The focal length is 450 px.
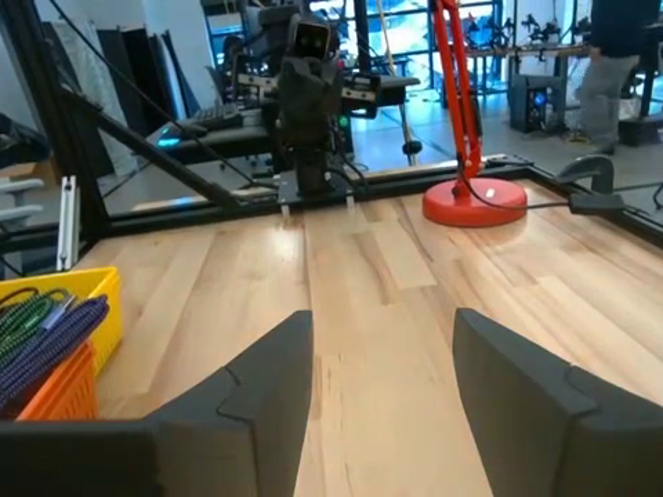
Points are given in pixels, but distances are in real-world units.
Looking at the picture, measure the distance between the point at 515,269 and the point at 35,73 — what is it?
69.9 cm

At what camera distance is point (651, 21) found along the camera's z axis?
371.0 centimetres

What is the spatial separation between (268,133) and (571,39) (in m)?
4.506

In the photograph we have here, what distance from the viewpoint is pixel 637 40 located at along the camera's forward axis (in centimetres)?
376.1

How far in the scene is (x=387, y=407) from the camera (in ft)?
1.050

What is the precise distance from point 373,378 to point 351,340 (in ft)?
0.183

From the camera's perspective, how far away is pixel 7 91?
4786 mm

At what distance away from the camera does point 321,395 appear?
13.36 inches

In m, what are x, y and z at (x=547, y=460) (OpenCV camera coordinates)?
(0.033, 0.032, 0.066)

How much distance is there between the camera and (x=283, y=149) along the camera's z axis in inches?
28.47

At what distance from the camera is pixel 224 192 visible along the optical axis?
29.19 inches

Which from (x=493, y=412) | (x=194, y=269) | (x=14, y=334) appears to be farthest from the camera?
(x=194, y=269)

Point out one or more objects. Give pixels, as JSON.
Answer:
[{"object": "cables", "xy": [10, 329]}]

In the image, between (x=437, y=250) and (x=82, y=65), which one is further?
(x=82, y=65)

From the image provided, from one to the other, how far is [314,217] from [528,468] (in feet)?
2.127

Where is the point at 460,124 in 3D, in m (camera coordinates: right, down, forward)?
(0.171, -0.164, 0.589)

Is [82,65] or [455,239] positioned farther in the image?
[82,65]

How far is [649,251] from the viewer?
0.477 metres
